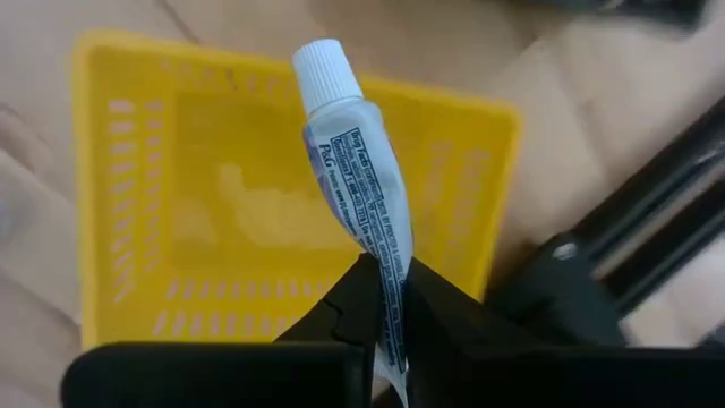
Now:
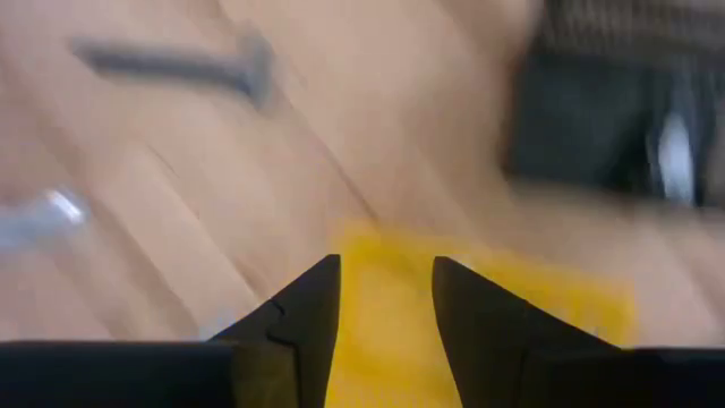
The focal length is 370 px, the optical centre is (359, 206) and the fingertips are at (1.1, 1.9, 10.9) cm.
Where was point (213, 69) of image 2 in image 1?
out of view
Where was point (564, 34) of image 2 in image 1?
out of view
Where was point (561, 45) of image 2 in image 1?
out of view
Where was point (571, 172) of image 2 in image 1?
out of view
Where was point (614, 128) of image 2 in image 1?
out of view
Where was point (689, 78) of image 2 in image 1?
out of view
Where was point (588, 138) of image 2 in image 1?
out of view
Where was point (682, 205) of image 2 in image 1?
[584, 15]
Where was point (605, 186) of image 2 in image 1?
out of view
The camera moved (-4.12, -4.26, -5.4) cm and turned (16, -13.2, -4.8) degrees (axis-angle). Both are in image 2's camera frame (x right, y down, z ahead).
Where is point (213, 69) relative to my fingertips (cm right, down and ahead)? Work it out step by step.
Same point in image 1: out of view, so can't triangulate
Estimated depth ≈ 23.4 cm
Right of the camera ≈ -9.3 cm
Down from the camera ≈ -8.8 cm
From the fingertips = (right, down, depth) − fingertips = (-9.3, -8.8, 23.4) − (1.1, 1.9, 10.9) = (-10.4, -10.7, 12.5) cm
Would closing now pinch that exact spot? no
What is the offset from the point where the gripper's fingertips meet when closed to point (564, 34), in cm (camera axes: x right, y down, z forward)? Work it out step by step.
Same point in image 1: out of view, so can't triangulate
Estimated depth ≈ 20.8 cm
Right of the camera ≈ 11.7 cm
Down from the camera ≈ -9.8 cm
From the fingertips = (right, down, depth) − fingertips = (11.7, -9.8, 20.8) − (1.1, 1.9, 10.9) = (10.6, -11.7, 9.9) cm
Would closing now pinch that exact spot? no
